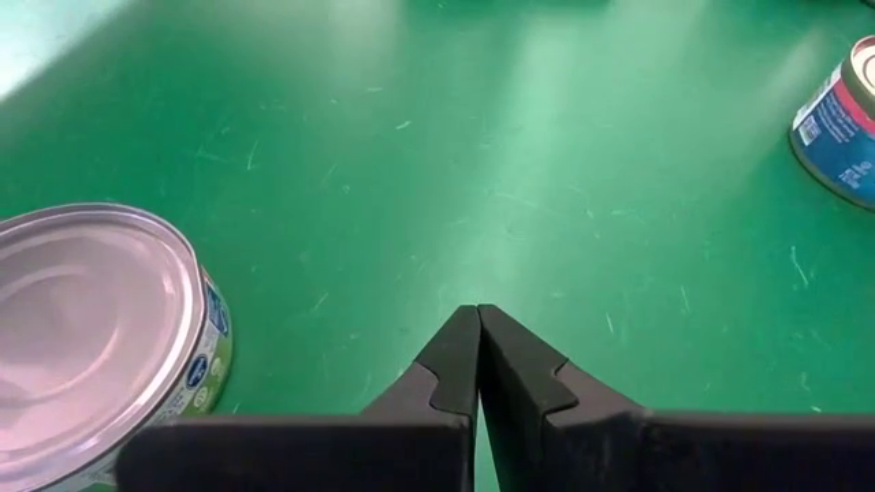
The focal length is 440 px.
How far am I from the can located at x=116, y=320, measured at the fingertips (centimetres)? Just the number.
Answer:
10.1
